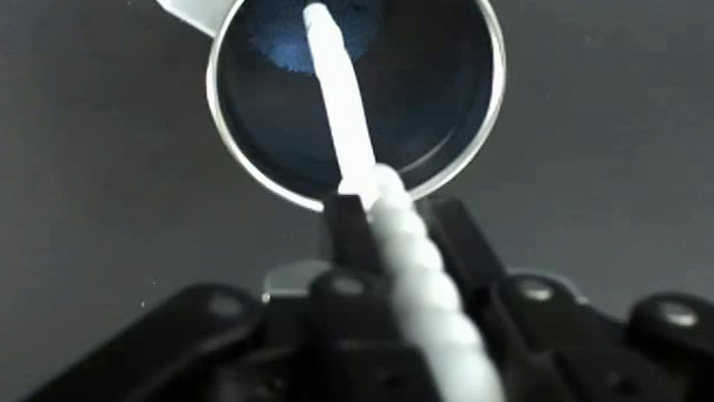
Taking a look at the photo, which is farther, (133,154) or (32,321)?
(32,321)

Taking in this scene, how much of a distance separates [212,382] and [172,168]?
1.313ft

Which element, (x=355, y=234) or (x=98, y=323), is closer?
(x=355, y=234)

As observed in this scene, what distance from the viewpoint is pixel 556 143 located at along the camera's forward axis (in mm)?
520

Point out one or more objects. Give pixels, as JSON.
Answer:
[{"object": "brush", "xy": [342, 103]}]

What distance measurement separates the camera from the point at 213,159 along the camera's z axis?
50.0 centimetres

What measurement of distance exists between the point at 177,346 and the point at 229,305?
0.038 ft

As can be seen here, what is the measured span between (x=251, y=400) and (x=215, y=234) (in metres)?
0.404

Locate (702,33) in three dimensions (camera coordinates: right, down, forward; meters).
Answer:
(0.190, -0.094, 0.503)

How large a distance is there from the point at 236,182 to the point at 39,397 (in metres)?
0.412

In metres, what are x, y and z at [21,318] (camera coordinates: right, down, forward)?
(-0.213, 0.075, 0.527)

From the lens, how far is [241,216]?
0.516 m

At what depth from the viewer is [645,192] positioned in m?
0.540

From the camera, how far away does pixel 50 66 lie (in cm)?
46.5

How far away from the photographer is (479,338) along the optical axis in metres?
0.137

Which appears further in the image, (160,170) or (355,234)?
(160,170)

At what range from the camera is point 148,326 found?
11.4cm

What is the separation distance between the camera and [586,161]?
52.8cm
